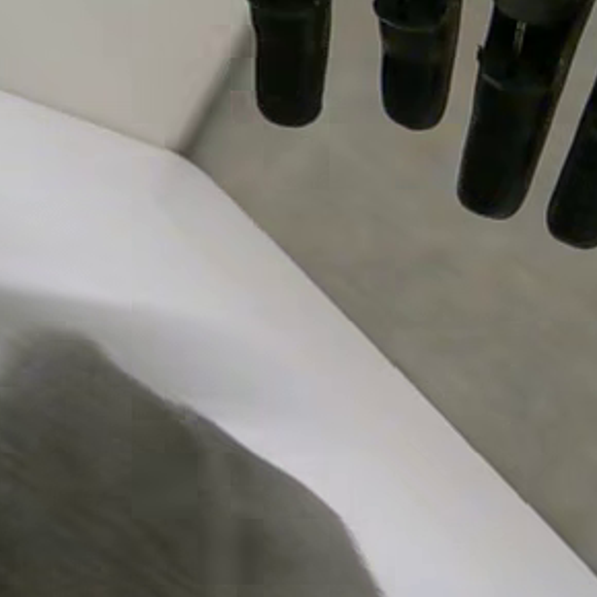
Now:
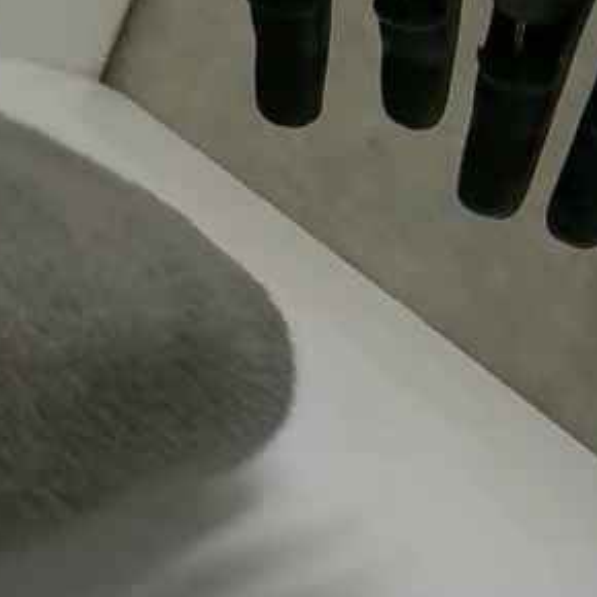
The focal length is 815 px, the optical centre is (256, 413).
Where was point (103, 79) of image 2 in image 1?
[184, 151]
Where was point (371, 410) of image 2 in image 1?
[393, 543]
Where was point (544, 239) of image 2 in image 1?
[590, 379]
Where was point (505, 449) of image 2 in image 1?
[522, 592]
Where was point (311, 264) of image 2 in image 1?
[358, 369]
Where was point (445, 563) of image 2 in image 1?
out of view
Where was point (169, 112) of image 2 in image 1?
[242, 192]
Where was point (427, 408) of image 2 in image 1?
[449, 542]
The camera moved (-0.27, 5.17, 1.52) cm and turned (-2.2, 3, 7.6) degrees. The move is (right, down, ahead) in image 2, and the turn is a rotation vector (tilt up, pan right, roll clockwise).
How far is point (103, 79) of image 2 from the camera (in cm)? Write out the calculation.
Same point in image 1: (184, 151)
Lens distortion: small
Corrected for the turn = (184, 151) rotated by (2.2, -3, -7.6) degrees = (103, 129)
Shift in y = 129 − 79 = 50 px
Pixels from centre = 129 − 413 = -284 px
Depth = (focal length × move down − pixels from centre × move ahead) ÷ shift = (815 × 5.17 − (-284) × 1.52) ÷ 50 = (4213.55 − (-431.68)) ÷ 50 = 4645.23 ÷ 50 = 92.9 cm
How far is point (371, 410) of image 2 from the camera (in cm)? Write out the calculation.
Same point in image 1: (393, 543)
Lens distortion: small
Corrected for the turn = (393, 543) rotated by (2.2, -3, -7.6) degrees = (363, 494)
Shift in y = 494 − 410 = 84 px
Pixels from centre = 494 − 413 = 81 px
Depth = (focal length × move down − pixels from centre × move ahead) ÷ shift = (815 × 5.17 − 81 × 1.52) ÷ 84 = (4213.55 − 123.12) ÷ 84 = 4090.43 ÷ 84 = 48.7 cm
